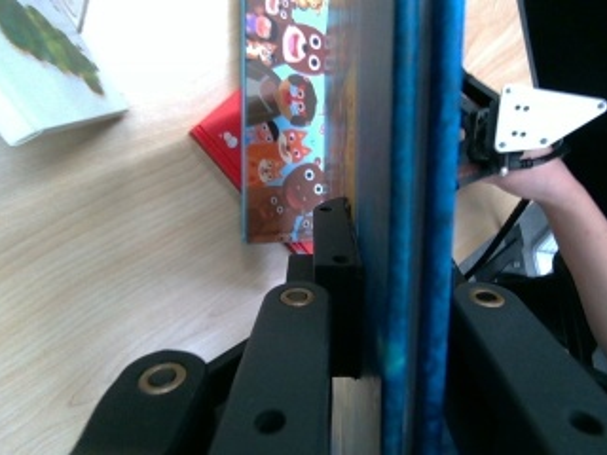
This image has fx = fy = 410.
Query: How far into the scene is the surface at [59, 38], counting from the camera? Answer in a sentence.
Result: I'd say 25cm.
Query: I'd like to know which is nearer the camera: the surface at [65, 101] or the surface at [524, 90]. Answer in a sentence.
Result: The surface at [65, 101] is in front.
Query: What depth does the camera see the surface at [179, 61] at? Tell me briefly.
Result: Around 33cm.
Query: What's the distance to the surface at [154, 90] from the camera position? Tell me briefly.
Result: 32cm from the camera.
